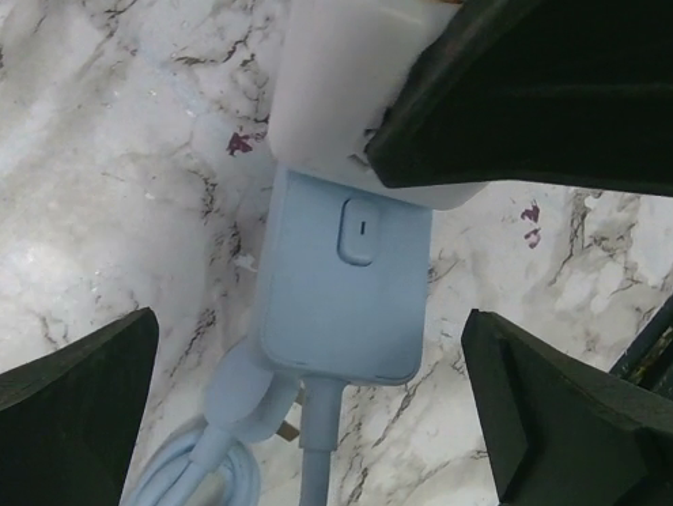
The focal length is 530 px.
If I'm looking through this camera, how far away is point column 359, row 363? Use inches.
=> 5.0
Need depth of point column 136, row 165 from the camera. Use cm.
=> 19.9
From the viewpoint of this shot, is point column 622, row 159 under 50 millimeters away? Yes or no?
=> No
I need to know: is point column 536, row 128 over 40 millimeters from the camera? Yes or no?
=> Yes
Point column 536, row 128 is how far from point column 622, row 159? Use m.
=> 0.015
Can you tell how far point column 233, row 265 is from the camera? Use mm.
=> 213
